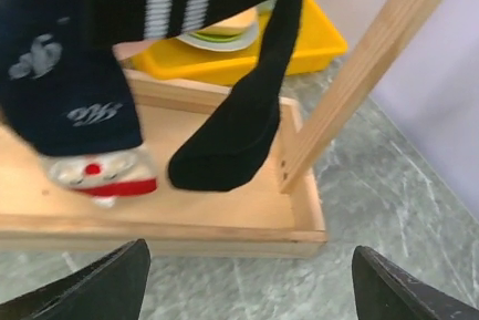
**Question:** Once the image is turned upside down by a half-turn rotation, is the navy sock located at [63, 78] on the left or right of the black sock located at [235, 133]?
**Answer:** right

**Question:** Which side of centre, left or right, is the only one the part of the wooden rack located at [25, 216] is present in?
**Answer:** left

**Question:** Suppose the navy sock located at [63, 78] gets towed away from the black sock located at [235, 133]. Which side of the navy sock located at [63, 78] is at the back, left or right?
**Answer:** right

